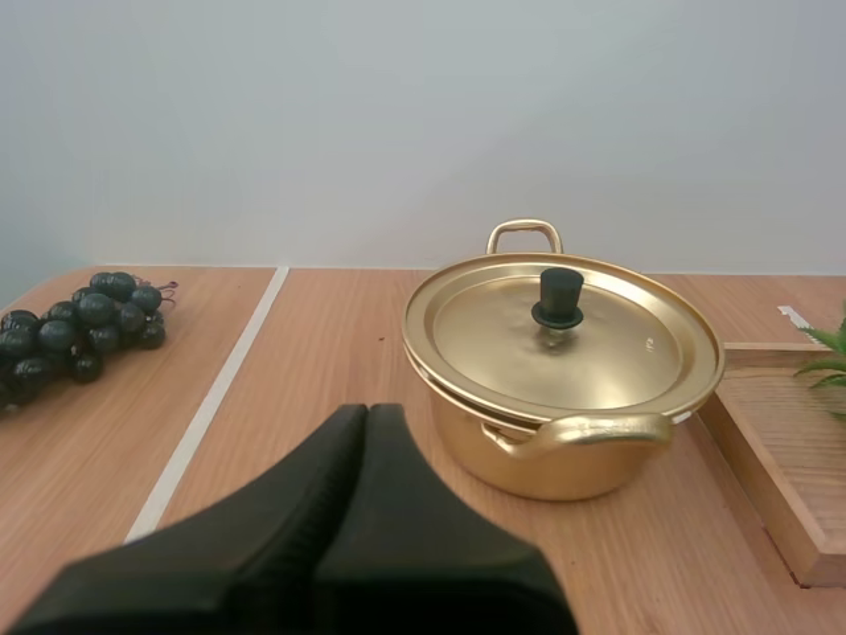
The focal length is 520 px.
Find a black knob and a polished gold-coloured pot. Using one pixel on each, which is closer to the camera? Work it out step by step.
Black knob: pixel (557, 296), depth ~ 26.9 cm
Polished gold-coloured pot: pixel (565, 457), depth ~ 23.5 cm
Depths: 23.5 < 26.9
Closer to the camera: polished gold-coloured pot
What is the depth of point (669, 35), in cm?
38.5
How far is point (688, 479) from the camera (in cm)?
28.6
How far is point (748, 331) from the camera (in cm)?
41.4
